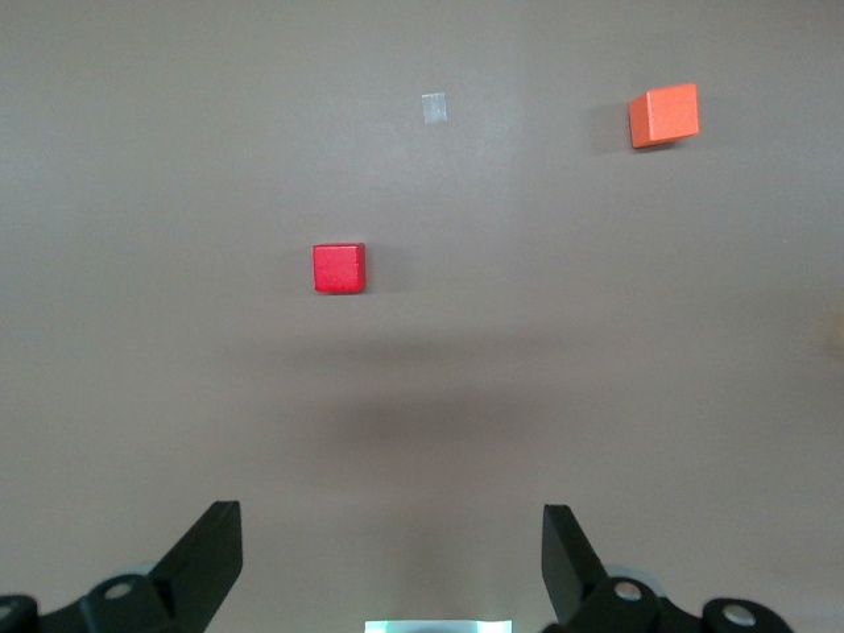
Prompt: how far the red block from gripper fingers
A. 40.0cm B. 83.6cm
Response: A

